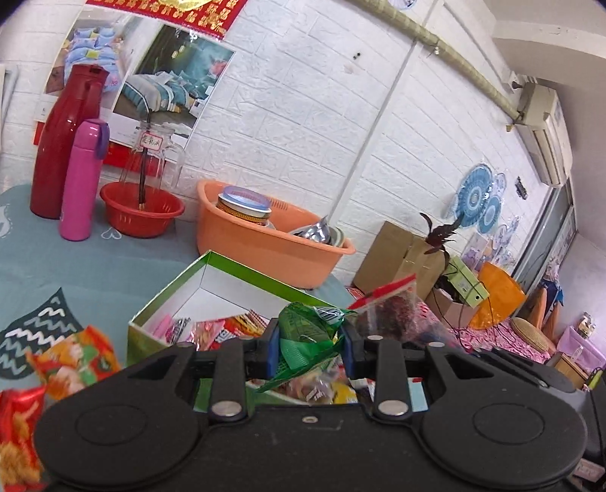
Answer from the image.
> what's the real distance the orange basin seen at (x=265, y=237) to the red bowl seen at (x=142, y=212)
Use inches.
roughly 8.8 in
> Is the green snack packet seen at (x=309, y=329) nearer the camera than the open green box seen at (x=235, y=267), or is it the reverse?
the green snack packet
> depth of the orange basin seen at (x=265, y=237)
Use inches.
roughly 18.1 in
> Assess if the red bowl seen at (x=142, y=212) is at a larger distance from the camera than the point at (x=474, y=109). True or false?
false
> How far into the scene is the point at (x=302, y=389), counting from the camera? Use inches.
roughly 9.7 in
